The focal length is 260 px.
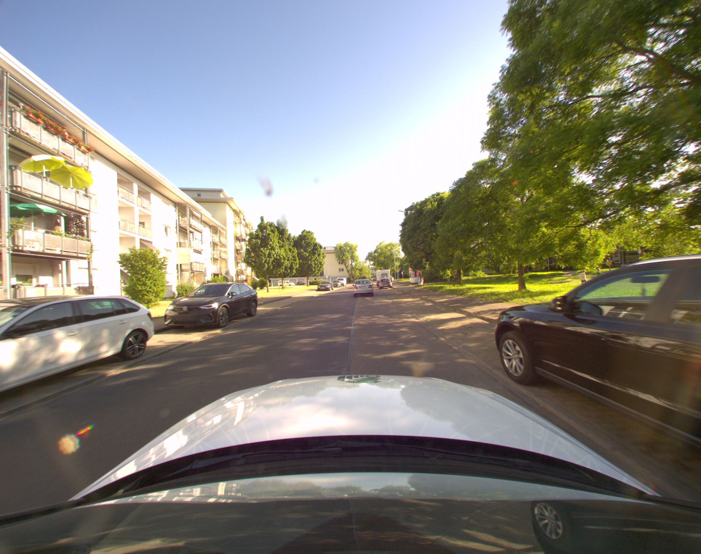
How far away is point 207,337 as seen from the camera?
8.26 meters

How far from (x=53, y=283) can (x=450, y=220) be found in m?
25.1

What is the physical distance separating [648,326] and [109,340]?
7933 millimetres

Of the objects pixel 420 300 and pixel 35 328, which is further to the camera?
pixel 420 300

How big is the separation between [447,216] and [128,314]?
1668 centimetres

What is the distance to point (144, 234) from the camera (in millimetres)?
25704

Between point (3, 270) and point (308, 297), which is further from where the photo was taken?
point (308, 297)

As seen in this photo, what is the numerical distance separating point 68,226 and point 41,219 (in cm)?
112

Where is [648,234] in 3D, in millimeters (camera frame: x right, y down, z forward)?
(11722, -1606, 10483)

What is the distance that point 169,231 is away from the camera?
103 ft

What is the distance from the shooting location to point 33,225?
15401 millimetres

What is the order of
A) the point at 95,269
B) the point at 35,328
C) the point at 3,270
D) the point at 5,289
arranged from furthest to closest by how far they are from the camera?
the point at 95,269
the point at 3,270
the point at 5,289
the point at 35,328

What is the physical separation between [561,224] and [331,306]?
1112 centimetres

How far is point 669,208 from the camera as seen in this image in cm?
967

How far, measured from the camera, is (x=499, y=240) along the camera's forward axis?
1297 centimetres

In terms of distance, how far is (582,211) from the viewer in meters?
7.40

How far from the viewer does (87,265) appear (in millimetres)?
18600

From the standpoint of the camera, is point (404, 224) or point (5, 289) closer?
point (5, 289)

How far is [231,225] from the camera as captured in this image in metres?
54.9

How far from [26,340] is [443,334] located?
7923 mm

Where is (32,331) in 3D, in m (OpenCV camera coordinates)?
(-4.97, 0.86, 4.04)

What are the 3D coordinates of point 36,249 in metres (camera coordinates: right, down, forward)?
(-18.52, -1.51, 15.21)

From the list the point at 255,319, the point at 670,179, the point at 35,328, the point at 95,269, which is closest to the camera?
the point at 35,328
